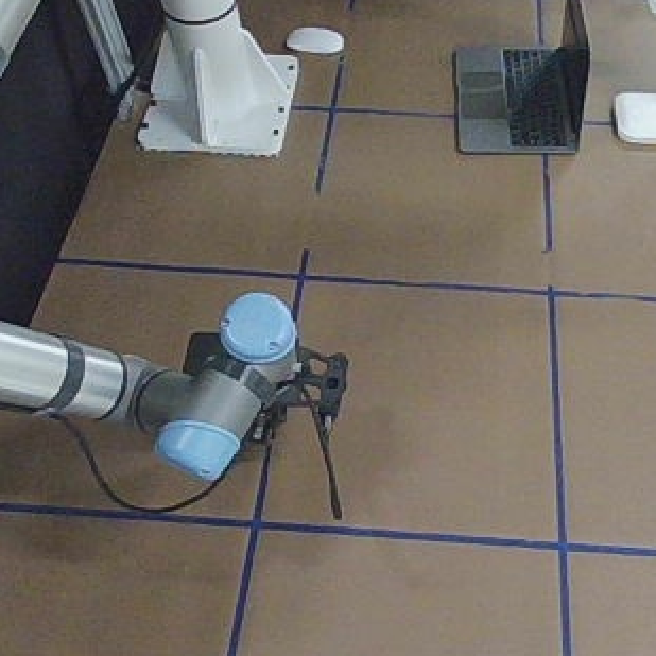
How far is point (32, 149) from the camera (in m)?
1.363
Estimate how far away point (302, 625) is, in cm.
95.3
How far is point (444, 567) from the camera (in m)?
0.990
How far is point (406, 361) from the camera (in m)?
1.164
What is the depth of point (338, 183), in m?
1.373
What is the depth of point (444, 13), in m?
1.653
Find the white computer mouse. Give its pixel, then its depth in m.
(302, 39), 1.579 m
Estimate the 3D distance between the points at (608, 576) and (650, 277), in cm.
49.3
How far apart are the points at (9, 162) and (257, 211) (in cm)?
40.6
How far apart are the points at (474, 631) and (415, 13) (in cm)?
123.9
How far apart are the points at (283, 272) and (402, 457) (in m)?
0.373
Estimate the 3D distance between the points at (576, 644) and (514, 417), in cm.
30.8
